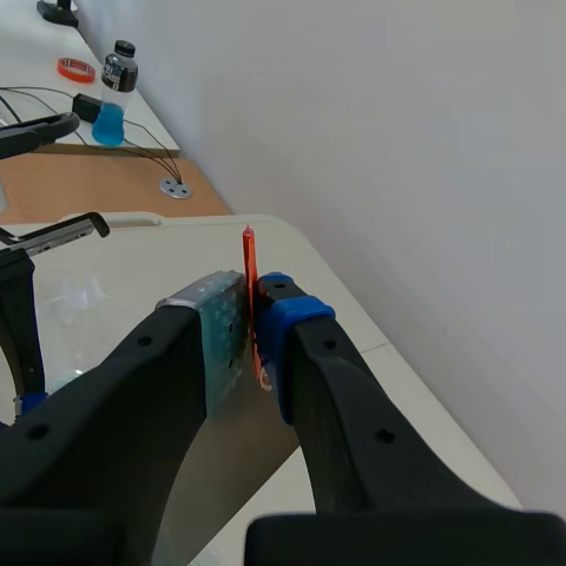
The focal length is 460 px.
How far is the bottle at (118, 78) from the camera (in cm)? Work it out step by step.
Real size ≈ 22.5 cm
Endpoints: (106, 144), (126, 42)
Size in pixels = sqrt((126 - 106)^2 + (144 - 42)^2) = 104 px
Distance from the camera = focal length * real size / size in pixels = 460 * 22.5 / 104 = 99.5 cm
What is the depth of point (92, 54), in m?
1.331
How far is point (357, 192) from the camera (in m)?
0.810
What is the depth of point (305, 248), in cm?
70.8
